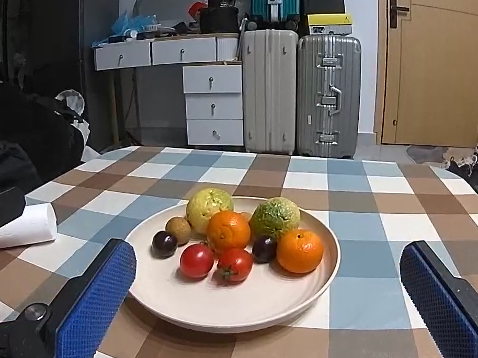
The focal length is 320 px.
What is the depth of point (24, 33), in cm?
187.8
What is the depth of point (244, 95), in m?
1.801
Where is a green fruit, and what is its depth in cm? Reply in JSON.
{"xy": [211, 200], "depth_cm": 31.6}
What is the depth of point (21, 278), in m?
0.231
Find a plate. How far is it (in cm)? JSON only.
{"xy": [272, 295], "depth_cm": 24.3}
